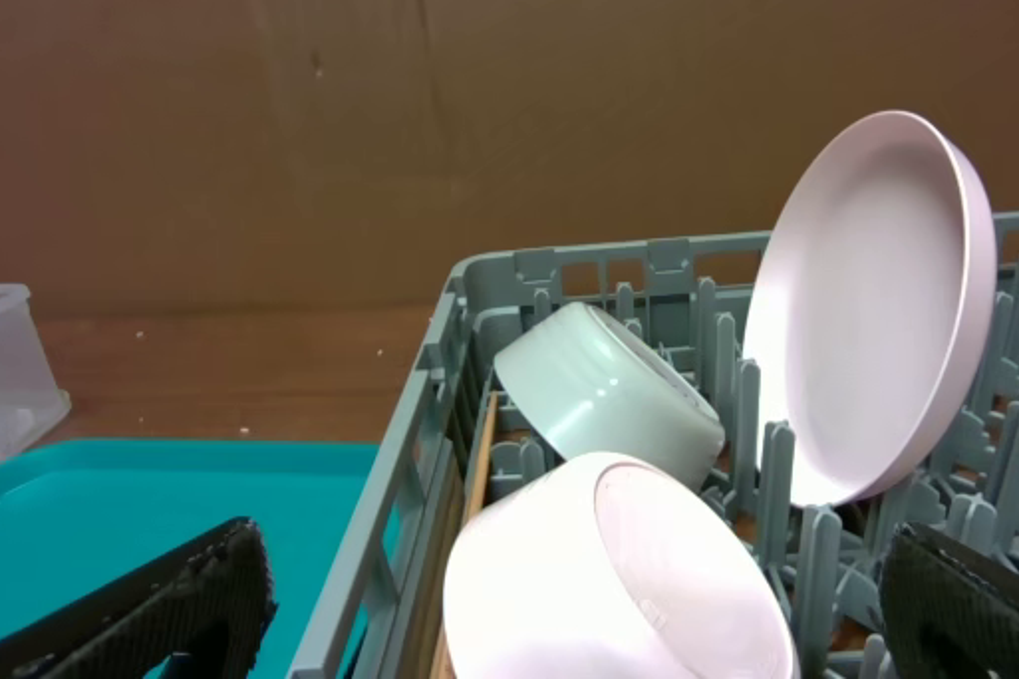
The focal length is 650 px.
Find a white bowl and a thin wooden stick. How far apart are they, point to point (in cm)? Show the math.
White bowl: pixel (608, 394), depth ≈ 26.4 cm
Thin wooden stick: pixel (473, 483), depth ≈ 35.8 cm
Difference in the image plane ≈ 9.2 cm
Depth difference = 35.8 - 26.4 = 9.4 cm
Straight-line distance = sqrt(difference in the image plane^2 + depth difference^2) = sqrt(9.2^2 + 9.4^2) = 13.2 cm
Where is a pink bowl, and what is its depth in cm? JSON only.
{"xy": [618, 572], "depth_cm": 17.6}
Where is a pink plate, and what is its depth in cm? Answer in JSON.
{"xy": [876, 304], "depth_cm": 30.3}
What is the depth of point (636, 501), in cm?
20.5
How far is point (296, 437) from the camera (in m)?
0.449
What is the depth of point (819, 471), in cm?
30.1
